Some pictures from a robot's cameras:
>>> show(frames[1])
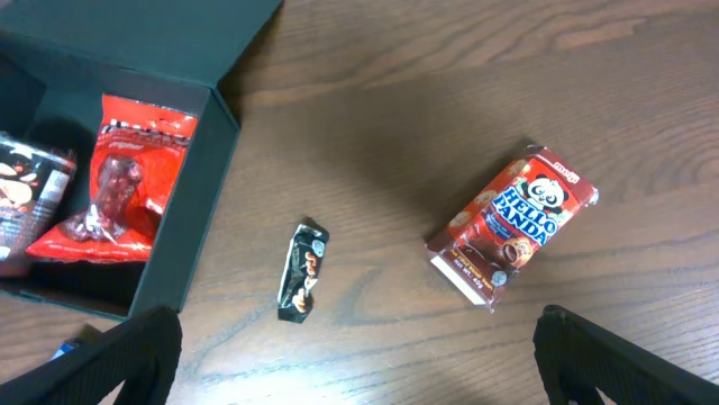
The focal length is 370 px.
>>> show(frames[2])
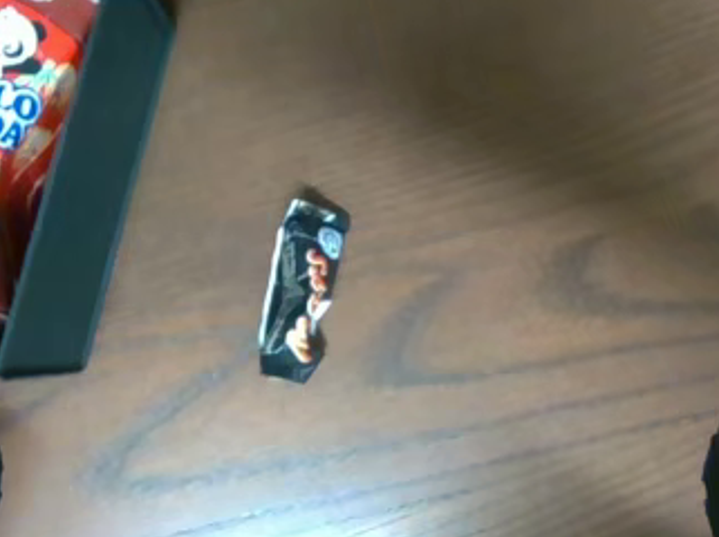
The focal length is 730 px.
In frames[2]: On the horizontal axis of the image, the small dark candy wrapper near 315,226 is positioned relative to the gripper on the left.
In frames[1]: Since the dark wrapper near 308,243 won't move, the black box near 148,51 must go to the right in the image to meet it.
